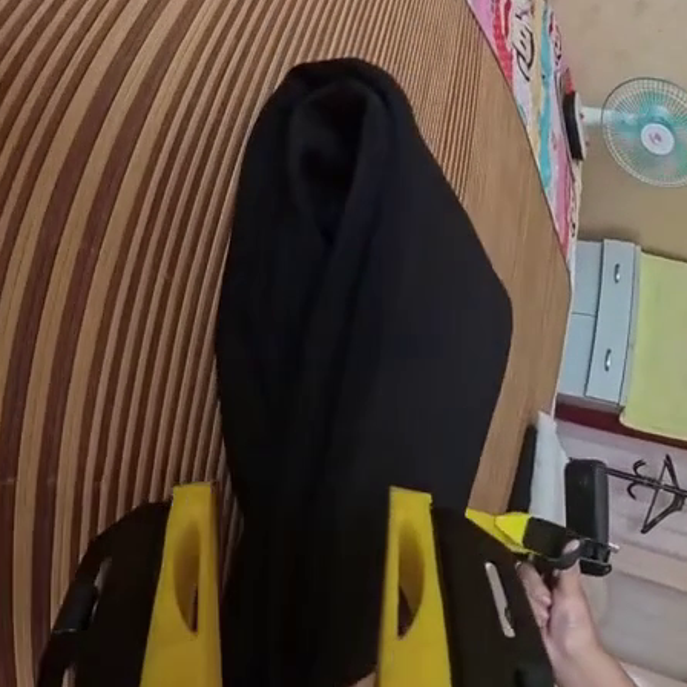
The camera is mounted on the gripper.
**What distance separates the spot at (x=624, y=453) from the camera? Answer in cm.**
211.1 cm

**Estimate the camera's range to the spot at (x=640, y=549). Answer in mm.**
1984 mm

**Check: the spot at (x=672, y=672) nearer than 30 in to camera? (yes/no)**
No

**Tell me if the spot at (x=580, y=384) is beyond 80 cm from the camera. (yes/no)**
Yes

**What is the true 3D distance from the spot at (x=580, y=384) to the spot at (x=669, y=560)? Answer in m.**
1.194 m

